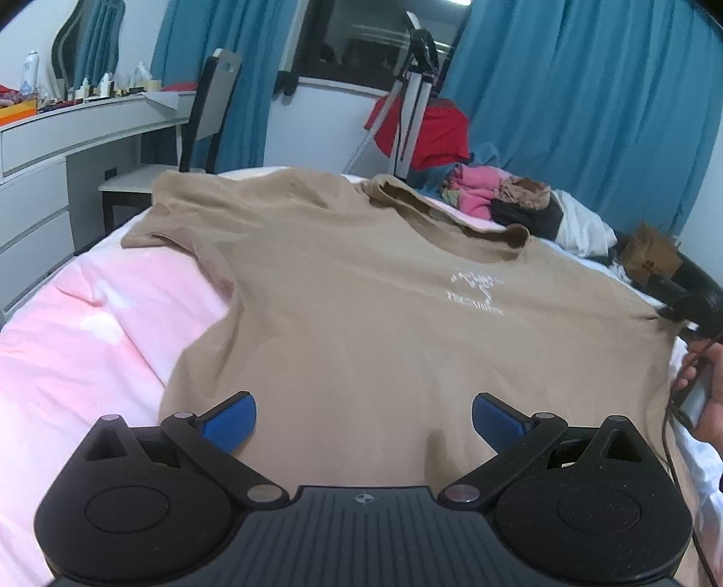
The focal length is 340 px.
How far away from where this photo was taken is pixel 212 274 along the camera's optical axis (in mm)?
233

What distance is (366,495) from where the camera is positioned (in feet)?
0.195

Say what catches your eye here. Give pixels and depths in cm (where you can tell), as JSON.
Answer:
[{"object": "white dresser", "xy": [45, 172]}, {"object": "tan t-shirt", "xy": [362, 289], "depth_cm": 27.1}, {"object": "tripod", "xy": [414, 113]}, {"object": "pink bed cover", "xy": [91, 325], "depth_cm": 18.7}]

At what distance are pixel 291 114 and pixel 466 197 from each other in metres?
0.922

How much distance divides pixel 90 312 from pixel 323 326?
0.615 feet

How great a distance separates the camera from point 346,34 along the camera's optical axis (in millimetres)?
1260

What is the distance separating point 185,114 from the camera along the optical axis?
113.7cm

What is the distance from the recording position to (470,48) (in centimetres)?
105.3

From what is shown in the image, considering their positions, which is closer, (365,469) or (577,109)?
(365,469)

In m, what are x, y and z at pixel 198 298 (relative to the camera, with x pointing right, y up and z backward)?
(-0.123, 0.013, -0.227)

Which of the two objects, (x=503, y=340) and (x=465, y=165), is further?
(x=465, y=165)

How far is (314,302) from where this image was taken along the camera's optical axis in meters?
0.241

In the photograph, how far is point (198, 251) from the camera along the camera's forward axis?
0.244 m

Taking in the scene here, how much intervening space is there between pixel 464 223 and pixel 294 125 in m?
1.316

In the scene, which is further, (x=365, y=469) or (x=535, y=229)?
(x=535, y=229)

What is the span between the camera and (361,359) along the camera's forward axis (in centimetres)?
20.7

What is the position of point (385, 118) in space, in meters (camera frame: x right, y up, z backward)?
(0.072, 0.714, -1.077)

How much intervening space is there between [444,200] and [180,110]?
120.2 cm
